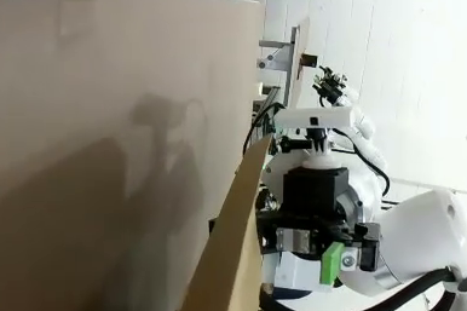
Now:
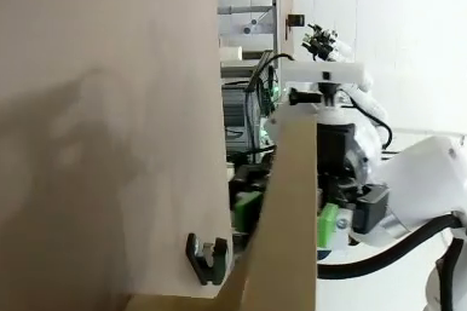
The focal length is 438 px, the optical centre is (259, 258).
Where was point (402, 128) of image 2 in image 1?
[400, 179]
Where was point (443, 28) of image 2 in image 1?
[449, 84]
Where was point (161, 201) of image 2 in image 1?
[194, 233]
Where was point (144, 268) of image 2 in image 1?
[173, 299]
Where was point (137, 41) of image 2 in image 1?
[200, 70]
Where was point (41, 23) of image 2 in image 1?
[136, 37]
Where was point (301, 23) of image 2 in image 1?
[314, 64]
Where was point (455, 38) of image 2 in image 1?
[459, 94]
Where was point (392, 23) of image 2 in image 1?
[400, 74]
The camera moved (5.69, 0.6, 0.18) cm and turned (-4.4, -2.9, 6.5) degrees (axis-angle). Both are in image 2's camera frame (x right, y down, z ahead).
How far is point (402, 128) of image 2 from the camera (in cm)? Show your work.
Match in image 1: (400, 179)
Lens distortion: too large to triangulate
Depth ≈ 388.2 cm
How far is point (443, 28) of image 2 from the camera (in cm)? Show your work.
Match in image 1: (449, 84)
Lens distortion: too large to triangulate
Depth ≈ 322.6 cm
